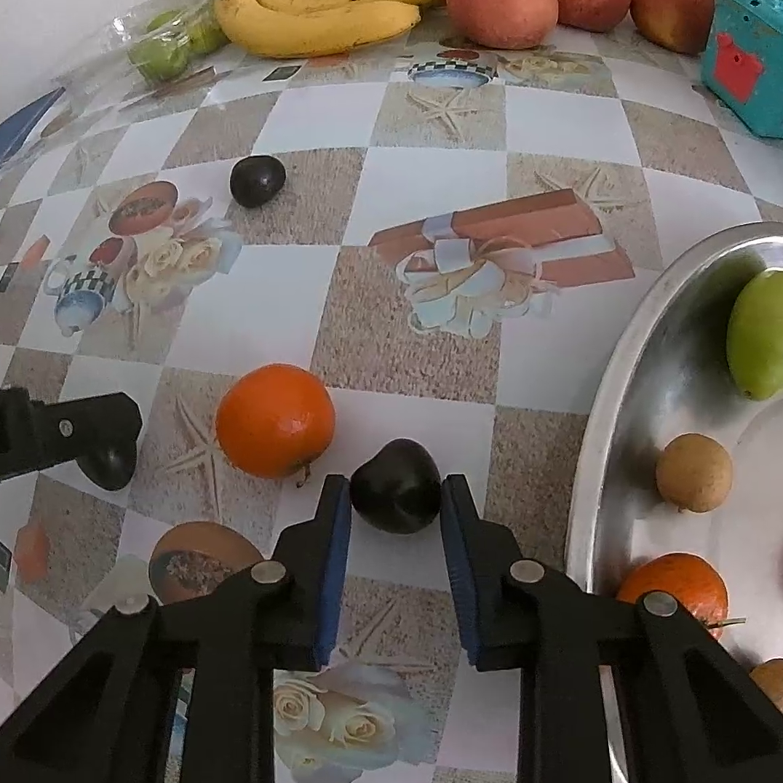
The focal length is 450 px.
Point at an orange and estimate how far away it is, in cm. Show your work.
Location: (276, 417)
Endpoints: (234, 385), (316, 458)
Size in the image = √((316 - 234)² + (458 - 385)²) = 110 px
True size ≈ 3.2 cm
Depth = focal length × true size / size in the image = 450 × 3.2 / 110 = 13.1 cm
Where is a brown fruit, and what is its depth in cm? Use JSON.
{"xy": [693, 469], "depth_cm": 10.4}
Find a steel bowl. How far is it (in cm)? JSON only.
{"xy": [656, 380], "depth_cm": 12.0}
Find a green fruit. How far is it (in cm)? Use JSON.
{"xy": [770, 335], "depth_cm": 10.4}
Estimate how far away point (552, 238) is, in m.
0.163
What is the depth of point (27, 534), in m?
0.149
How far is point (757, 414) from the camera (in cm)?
12.3
